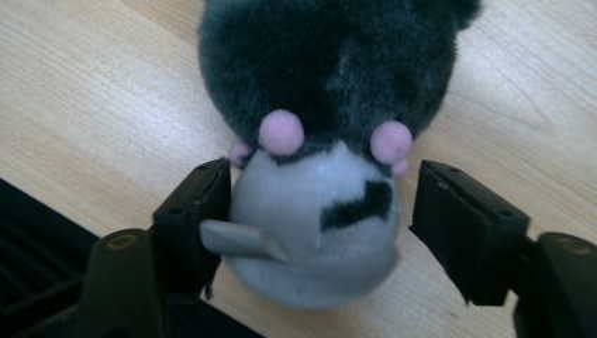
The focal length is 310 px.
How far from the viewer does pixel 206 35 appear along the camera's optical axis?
79mm

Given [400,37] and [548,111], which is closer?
[400,37]

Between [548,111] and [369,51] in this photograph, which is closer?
[369,51]

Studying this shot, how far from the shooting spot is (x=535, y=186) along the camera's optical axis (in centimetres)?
11.4

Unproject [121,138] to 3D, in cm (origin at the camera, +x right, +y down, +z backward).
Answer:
(-7.3, -1.3, -12.6)

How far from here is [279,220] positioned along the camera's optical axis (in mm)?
63

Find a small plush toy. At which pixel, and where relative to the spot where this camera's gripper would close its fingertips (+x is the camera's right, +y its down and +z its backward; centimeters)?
(324, 69), offset (-0.4, -2.8, 5.2)

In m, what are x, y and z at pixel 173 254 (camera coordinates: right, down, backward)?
(-0.028, 0.019, -0.068)

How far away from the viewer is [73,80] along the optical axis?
12.4cm

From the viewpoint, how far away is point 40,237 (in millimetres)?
148

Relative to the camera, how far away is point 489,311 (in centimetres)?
12.4

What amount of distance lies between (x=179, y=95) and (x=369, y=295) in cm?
11.3

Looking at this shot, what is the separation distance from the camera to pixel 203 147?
124mm

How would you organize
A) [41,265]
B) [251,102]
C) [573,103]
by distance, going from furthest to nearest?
[41,265]
[573,103]
[251,102]

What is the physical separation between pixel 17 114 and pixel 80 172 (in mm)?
36

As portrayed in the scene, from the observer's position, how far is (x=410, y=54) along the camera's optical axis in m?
0.072

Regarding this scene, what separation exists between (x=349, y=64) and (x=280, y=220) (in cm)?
3.5
